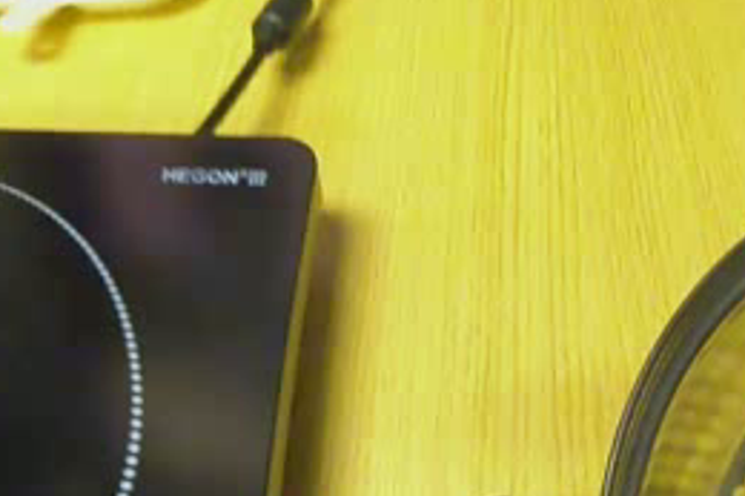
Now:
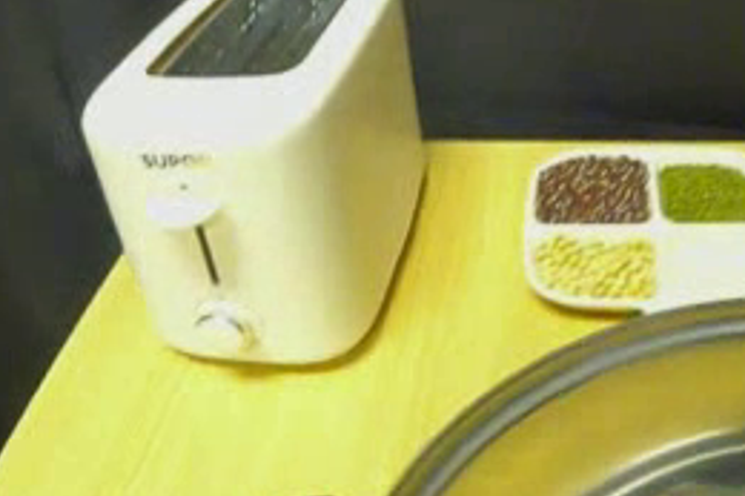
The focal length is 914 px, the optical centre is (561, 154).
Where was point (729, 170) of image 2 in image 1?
out of view
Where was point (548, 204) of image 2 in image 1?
out of view
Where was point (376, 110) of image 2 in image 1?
out of view
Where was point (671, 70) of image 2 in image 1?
out of view
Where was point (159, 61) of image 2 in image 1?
out of view
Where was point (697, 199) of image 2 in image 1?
out of view
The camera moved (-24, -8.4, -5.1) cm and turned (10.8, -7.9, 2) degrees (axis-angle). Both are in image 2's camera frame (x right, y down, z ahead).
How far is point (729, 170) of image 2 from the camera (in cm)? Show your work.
Match in image 1: out of view, so can't triangulate
Depth ~ 57.8 cm
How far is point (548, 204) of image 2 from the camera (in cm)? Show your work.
Match in image 1: out of view, so can't triangulate
Depth ~ 55.0 cm
